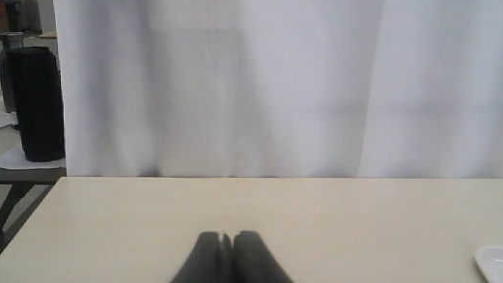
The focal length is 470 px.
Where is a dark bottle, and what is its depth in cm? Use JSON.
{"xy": [12, 40], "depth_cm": 93.3}
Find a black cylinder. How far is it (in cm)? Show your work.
Pixel: (34, 70)
Edge pixels: (30, 47), (48, 160)
Span in pixels = sqrt((48 - 30)^2 + (160 - 47)^2) = 114 px
True span ≈ 17.5 cm
Depth = focal length * true span / span in pixels = 470 * 17.5 / 114 = 72.1 cm
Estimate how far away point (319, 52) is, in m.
0.631
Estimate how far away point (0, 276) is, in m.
0.489
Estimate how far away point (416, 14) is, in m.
0.617
